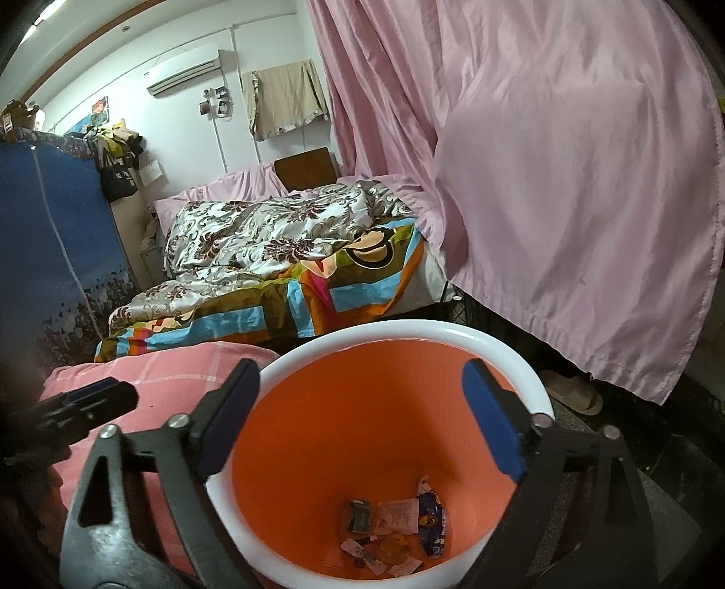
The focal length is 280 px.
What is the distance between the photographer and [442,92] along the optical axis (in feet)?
1.998

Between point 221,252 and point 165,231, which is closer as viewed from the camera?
point 221,252

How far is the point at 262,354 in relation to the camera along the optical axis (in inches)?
17.34

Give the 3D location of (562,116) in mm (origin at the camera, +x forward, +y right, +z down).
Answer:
(214, 246, -206)

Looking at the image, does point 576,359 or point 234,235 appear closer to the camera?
point 576,359

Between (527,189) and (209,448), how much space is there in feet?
1.401

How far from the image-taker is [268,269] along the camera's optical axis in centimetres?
79.6

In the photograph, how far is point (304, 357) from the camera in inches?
11.81

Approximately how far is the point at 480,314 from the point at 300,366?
0.458 meters

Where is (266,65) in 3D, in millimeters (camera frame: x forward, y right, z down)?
(2018, -906, -2243)

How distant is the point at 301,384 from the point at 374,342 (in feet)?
0.311

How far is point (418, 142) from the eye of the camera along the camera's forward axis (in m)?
0.988

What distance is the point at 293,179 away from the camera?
2.380m

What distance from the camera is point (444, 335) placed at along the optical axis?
274 millimetres

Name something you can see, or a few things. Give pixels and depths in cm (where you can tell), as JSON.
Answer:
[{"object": "wall air conditioner", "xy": [183, 72]}, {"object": "slipper", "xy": [573, 393]}, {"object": "bed", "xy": [290, 253], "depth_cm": 84.5}, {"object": "floral quilt", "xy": [272, 231], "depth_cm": 99.6}]

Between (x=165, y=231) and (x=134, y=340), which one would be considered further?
(x=165, y=231)

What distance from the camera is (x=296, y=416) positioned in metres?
0.278

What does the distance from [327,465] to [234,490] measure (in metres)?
0.173
